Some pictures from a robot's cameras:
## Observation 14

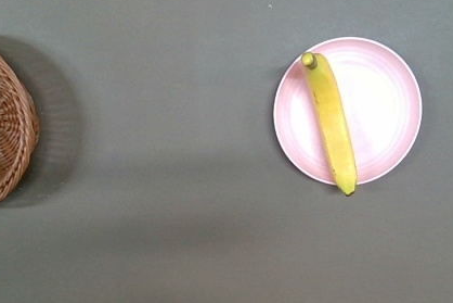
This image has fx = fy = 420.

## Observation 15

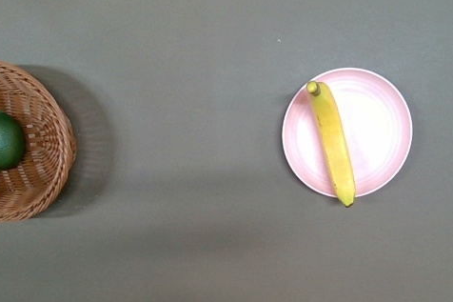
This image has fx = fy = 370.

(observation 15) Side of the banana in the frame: right.
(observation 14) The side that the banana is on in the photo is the right.
